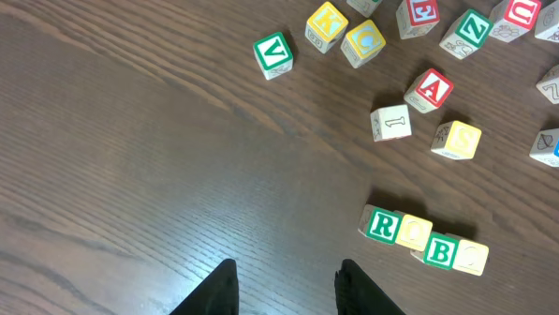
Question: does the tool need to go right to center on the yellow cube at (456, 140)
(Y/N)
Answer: Y.

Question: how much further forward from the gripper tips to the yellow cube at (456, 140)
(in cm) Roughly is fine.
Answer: The yellow cube at (456, 140): 21 centimeters.

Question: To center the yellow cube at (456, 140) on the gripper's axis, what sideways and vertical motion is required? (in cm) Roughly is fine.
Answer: You'd move 17 centimeters right and 3 centimeters down.

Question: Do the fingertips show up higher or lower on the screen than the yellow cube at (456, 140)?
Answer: The fingertips are lower in the frame.

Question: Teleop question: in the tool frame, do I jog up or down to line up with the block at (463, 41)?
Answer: Go up.

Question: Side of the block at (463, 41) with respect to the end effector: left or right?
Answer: Right, judging by the image.

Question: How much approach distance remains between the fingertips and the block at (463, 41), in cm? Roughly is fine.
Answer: Approximately 25 centimeters.

